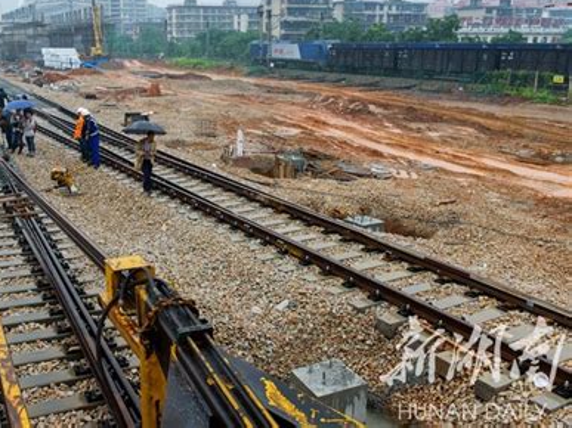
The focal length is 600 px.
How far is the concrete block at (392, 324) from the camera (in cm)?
668.6
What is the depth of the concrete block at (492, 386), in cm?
551.2
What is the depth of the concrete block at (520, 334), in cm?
647.7
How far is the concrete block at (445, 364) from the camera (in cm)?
591.0
